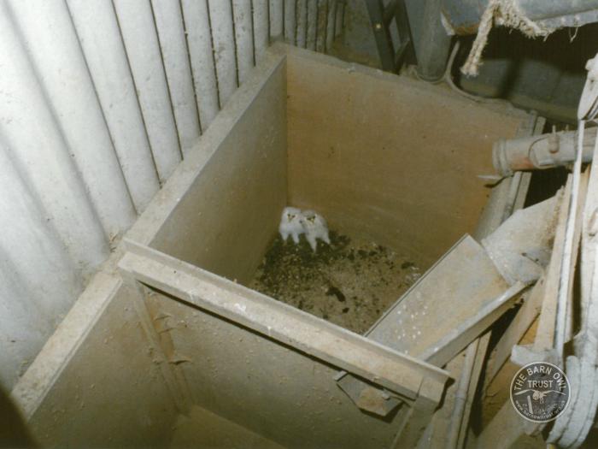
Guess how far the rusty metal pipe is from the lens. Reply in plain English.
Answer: The z-distance from the camera to the rusty metal pipe is 2.50 m.
